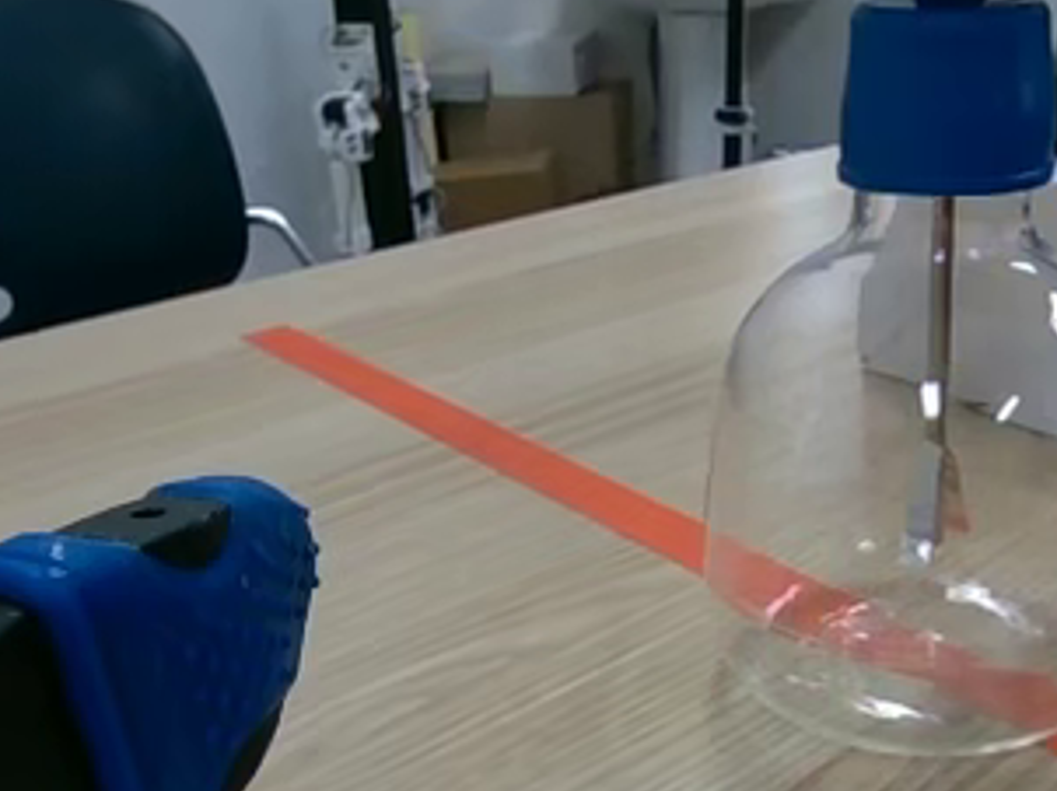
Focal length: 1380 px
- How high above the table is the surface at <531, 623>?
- 0.0 centimetres.
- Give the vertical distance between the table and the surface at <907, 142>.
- 12.0 centimetres.
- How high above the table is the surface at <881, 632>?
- 3.7 centimetres.
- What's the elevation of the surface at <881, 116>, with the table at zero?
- 12.4 centimetres.
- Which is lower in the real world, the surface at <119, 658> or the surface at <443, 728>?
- The surface at <443, 728>.
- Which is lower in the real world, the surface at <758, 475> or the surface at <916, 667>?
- The surface at <916, 667>.
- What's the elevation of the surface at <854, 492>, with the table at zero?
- 6.2 centimetres.
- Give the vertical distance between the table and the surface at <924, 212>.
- 10.7 centimetres.
